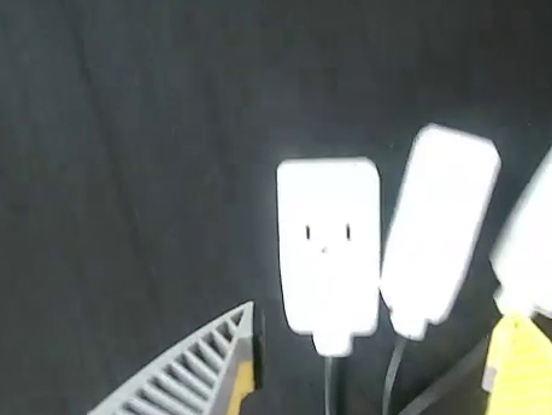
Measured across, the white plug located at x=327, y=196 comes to 3.0 cm.
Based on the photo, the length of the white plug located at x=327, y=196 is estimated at 6.1 cm.
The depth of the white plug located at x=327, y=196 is 15.9 cm.
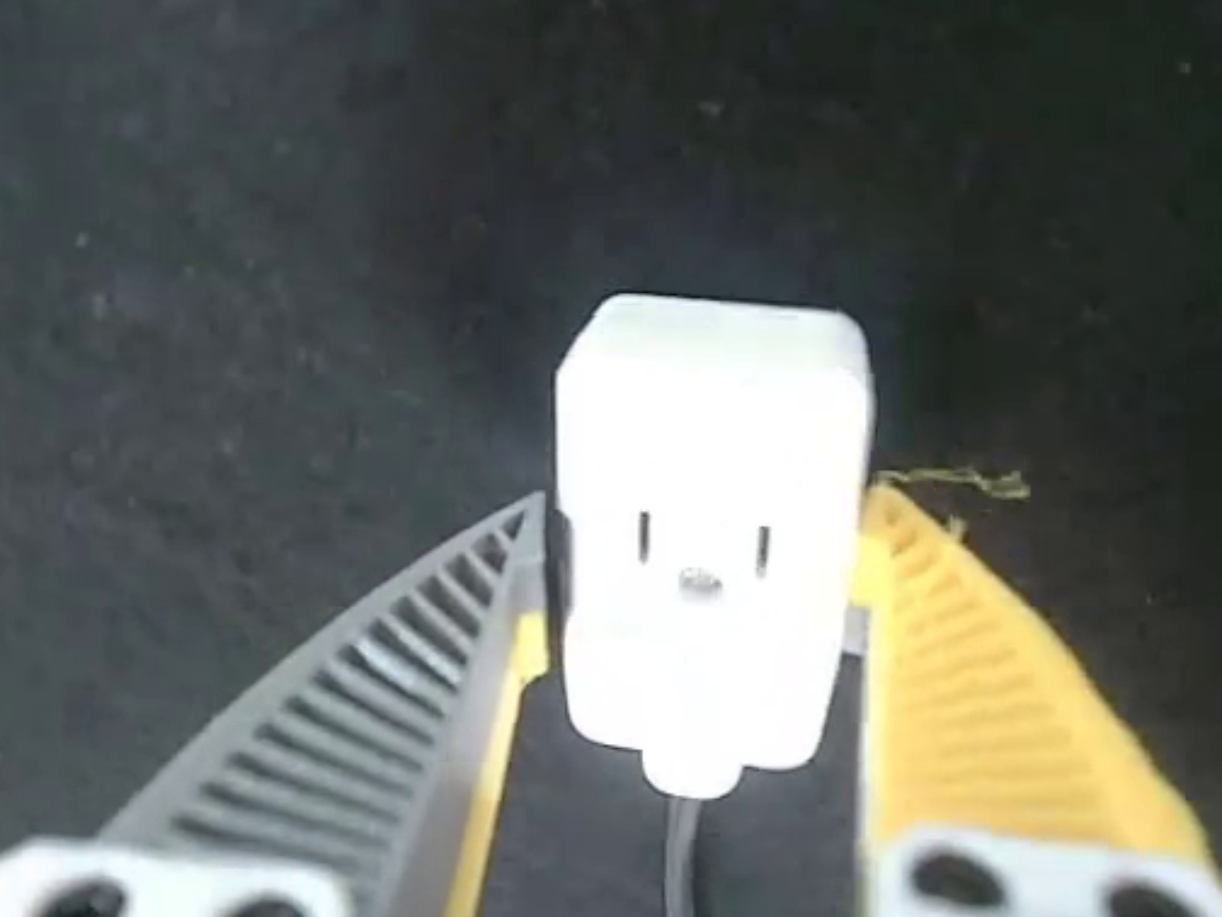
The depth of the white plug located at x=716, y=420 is 10.7 cm.
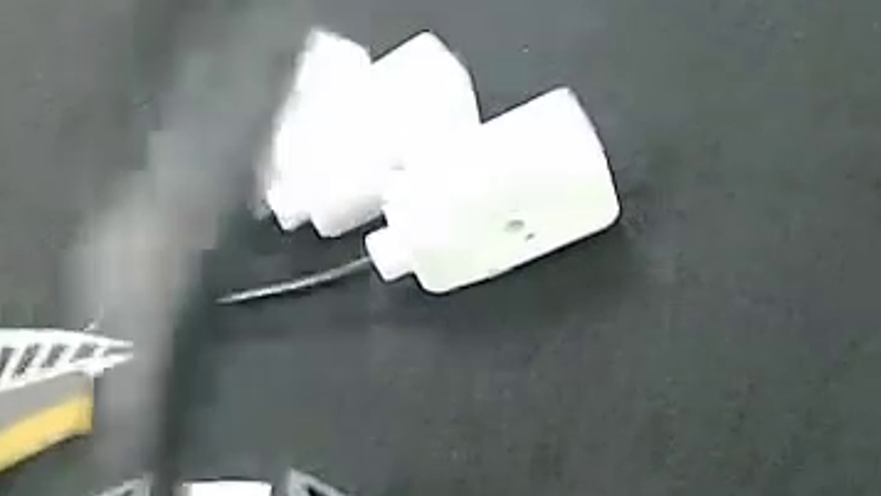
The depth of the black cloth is 21.5 cm.
